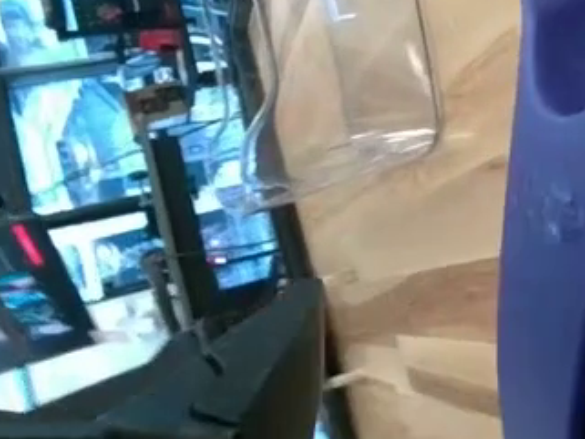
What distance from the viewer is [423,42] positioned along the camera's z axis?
296 mm

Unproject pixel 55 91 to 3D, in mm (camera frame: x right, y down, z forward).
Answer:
(-1336, -733, 3549)

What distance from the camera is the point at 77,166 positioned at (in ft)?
11.610

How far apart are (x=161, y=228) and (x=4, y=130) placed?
2.809 meters

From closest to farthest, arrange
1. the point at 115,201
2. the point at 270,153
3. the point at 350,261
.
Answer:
the point at 350,261 < the point at 270,153 < the point at 115,201

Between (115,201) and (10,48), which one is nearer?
(115,201)

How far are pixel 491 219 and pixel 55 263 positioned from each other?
3.421 ft

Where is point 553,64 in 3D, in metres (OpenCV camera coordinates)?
(0.043, -0.026, 0.092)

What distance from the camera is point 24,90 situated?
3.533 m

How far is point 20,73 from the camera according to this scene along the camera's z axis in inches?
139.09

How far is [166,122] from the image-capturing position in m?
2.744

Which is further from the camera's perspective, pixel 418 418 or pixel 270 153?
pixel 270 153

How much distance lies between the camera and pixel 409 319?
416mm

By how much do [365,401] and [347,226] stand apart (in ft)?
0.643

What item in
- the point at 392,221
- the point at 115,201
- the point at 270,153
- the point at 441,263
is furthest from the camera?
the point at 115,201

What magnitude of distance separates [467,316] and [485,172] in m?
0.094

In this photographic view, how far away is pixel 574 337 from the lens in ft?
0.249

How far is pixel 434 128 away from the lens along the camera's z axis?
1.010ft

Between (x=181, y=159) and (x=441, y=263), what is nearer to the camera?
(x=441, y=263)

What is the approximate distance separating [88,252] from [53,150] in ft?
2.327

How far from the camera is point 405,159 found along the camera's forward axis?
0.356 metres

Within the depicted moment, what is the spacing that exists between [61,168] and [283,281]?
10.205 ft

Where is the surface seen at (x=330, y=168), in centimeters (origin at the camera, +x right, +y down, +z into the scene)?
(3.5, -4.5, 51.4)
